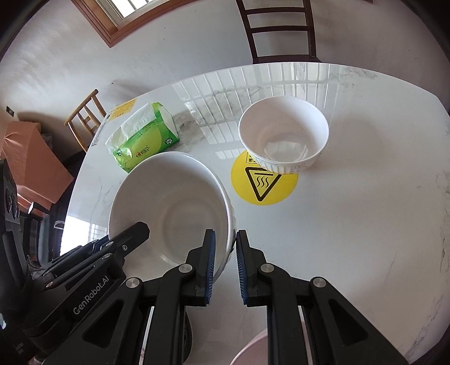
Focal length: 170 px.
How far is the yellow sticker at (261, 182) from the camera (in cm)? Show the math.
True size ~ 9.3 cm
Endpoints: (231, 169), (289, 195)
Size in pixels = sqrt((289 - 231)**2 + (195 - 169)**2) = 64 px
Distance = focal length * true size / size in pixels = 170 * 9.3 / 64 = 24.7 cm
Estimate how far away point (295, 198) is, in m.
0.216
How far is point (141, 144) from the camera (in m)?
0.282
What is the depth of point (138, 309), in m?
0.055
